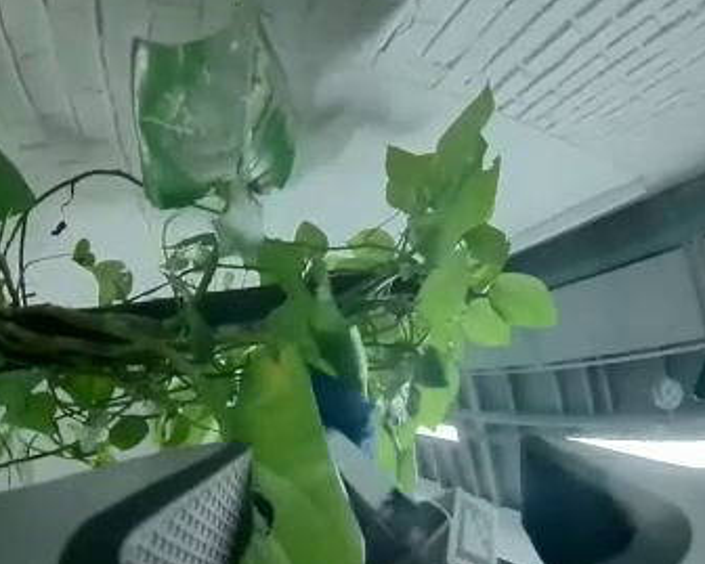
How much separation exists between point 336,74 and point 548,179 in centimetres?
94.3

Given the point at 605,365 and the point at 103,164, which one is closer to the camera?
the point at 103,164

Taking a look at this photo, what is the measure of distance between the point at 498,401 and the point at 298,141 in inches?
122.45

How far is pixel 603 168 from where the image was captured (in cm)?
98.4

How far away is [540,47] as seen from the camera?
438 mm

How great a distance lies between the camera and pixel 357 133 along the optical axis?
2.085 ft

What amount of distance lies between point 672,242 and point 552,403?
1.613 metres

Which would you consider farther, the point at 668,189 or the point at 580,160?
the point at 668,189

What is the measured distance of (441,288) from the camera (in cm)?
45.9

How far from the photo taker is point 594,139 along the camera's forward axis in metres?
0.768

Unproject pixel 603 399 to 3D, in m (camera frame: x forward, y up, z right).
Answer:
(1.858, -0.893, 1.862)

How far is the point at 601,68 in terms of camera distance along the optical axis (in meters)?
0.479

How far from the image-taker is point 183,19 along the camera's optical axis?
1.059 feet

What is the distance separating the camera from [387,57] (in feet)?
1.485

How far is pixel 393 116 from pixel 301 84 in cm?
20.6

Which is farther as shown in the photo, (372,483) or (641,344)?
(641,344)

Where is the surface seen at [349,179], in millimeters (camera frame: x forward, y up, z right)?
(811, 270, -11)

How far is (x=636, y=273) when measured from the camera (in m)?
1.455

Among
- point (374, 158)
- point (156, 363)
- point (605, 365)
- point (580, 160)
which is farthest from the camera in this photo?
point (605, 365)

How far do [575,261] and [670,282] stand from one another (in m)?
0.792

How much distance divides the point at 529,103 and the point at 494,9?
0.976 feet

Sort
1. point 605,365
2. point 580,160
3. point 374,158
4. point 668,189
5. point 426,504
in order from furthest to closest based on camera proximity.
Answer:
1. point 605,365
2. point 668,189
3. point 580,160
4. point 374,158
5. point 426,504

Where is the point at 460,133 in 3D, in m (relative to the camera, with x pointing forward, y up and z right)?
(0.450, 0.235, 0.164)
